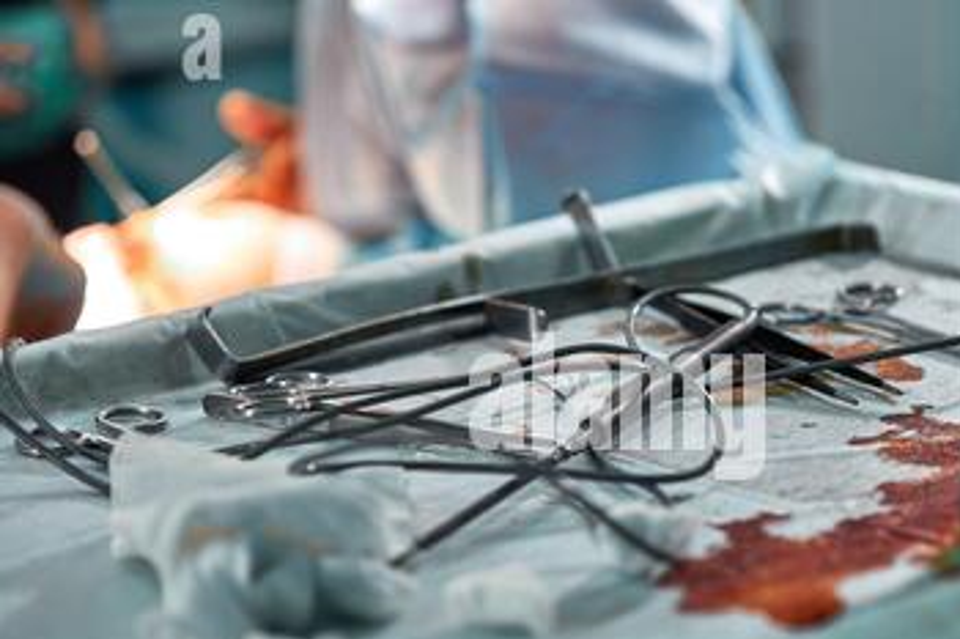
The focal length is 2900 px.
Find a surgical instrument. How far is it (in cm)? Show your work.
Location: (536, 297)
Edge pixels: (207, 363), (876, 237)
Size in the image = √((876 - 207)² + (363 - 237)²) = 681 px
Physical size ≈ 25.5 cm
Distance from the camera = focal length × physical size / size in the image = 2900 × 25.5 / 681 = 108.6 cm
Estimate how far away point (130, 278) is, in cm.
151.2
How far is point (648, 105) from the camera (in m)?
1.584
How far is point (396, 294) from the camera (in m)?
1.124
